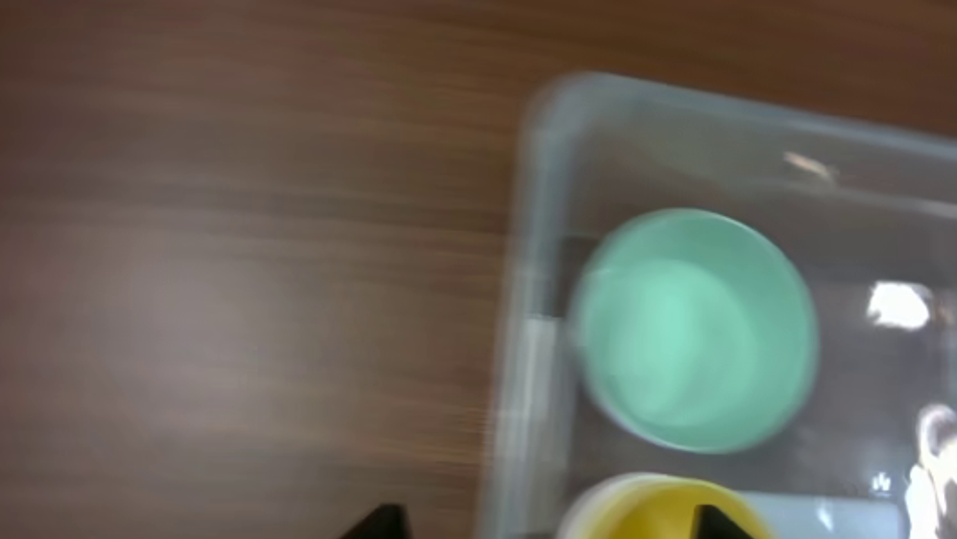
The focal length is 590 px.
Query: How wide is the teal bowl, so I know how far to open the claw?
Result: Best guess: 12.2 cm.
